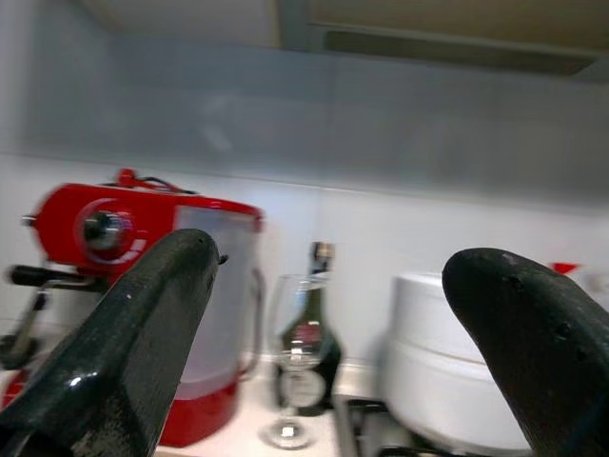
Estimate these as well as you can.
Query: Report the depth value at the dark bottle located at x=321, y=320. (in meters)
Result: Estimated at 0.525 m.
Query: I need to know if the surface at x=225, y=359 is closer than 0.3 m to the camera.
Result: Nope.
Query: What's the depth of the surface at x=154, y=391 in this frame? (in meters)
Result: Its depth is about 0.066 m.
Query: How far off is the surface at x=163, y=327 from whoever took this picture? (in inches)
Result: About 2.7 in from the camera.
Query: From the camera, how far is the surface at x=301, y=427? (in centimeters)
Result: It's 47.0 cm away.
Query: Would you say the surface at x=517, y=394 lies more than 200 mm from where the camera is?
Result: Nope.
